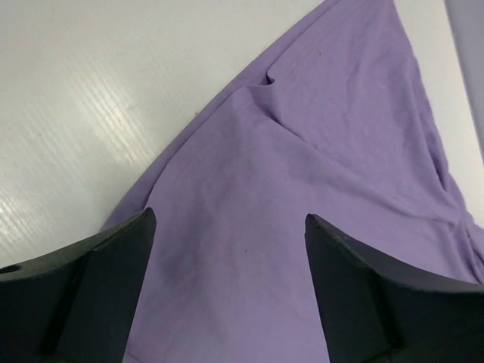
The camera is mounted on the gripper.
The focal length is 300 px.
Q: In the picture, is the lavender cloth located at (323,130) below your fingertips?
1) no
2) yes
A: 1
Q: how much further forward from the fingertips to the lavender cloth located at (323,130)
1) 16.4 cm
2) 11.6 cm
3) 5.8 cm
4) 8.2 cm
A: 1
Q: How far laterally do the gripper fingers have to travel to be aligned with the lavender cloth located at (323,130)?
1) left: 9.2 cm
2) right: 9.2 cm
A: 2
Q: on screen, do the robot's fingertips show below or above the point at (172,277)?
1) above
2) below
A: 1
